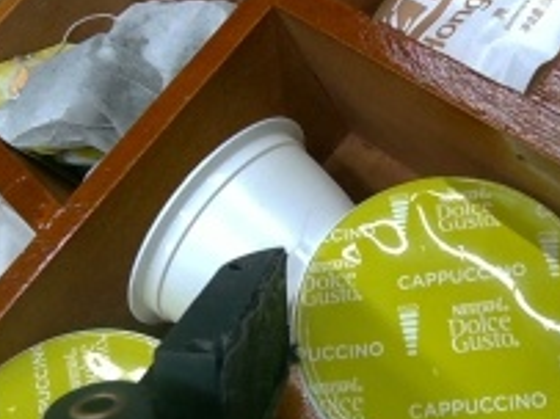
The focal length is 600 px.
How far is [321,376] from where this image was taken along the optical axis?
8.9cm

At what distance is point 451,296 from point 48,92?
0.309 ft

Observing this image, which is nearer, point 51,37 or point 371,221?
point 371,221

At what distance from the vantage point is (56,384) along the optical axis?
123mm

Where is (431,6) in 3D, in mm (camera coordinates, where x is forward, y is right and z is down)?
(130, 33, -44)

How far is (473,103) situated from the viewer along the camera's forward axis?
95 millimetres

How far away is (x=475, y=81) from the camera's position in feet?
0.318

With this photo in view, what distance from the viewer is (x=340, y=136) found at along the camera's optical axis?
15.9 cm

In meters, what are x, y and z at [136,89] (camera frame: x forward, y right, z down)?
(0.139, -0.030, -0.026)

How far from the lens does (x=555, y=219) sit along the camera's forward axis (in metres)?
0.088

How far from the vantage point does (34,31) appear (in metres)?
0.164

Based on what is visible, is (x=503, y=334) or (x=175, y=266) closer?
(x=503, y=334)

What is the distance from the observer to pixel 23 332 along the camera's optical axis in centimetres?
12.6

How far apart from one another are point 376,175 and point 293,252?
0.166ft

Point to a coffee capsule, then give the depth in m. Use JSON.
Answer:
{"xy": [387, 296], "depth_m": 0.101}

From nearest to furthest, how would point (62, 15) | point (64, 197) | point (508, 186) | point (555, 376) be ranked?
point (555, 376)
point (508, 186)
point (64, 197)
point (62, 15)

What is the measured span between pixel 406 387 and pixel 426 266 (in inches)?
0.81

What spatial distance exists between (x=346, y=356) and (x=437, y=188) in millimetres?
34
